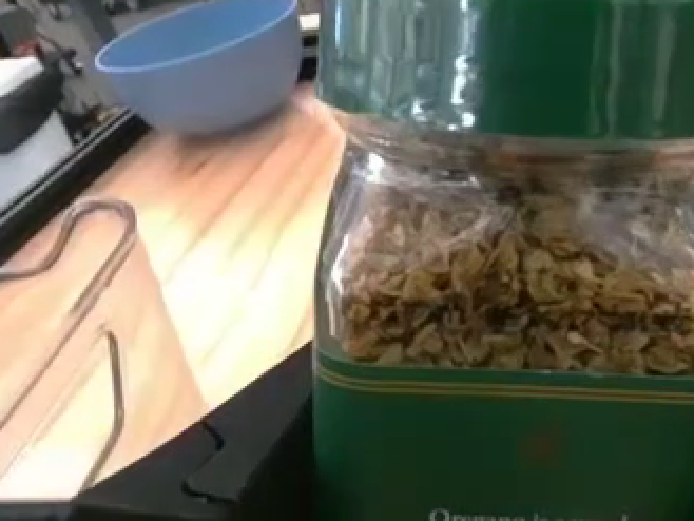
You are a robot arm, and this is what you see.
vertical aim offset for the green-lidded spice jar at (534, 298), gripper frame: 2.9 cm up
